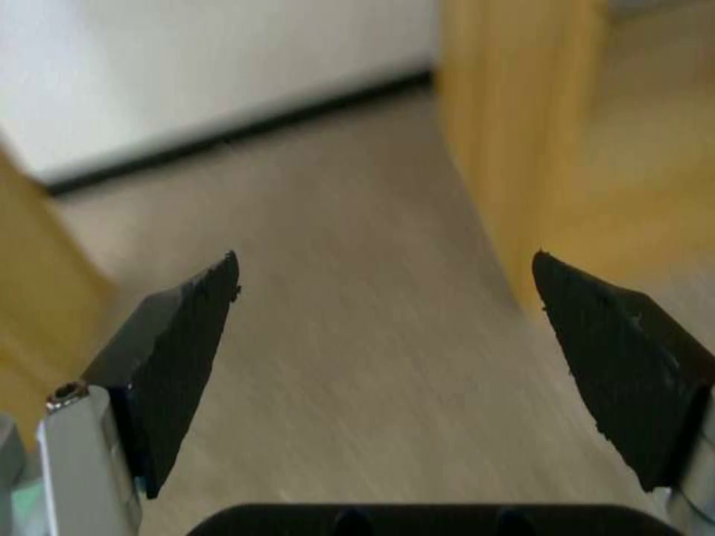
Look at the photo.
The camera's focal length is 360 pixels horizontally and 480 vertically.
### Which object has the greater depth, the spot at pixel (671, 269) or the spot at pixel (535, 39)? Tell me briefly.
That's the spot at pixel (671, 269).

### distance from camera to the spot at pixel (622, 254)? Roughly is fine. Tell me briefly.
It's 43 cm away.

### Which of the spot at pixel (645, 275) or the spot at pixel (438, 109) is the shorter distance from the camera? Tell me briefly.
It's the spot at pixel (645, 275).

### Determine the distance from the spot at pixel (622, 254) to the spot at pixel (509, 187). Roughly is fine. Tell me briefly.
It comes to 14 cm.

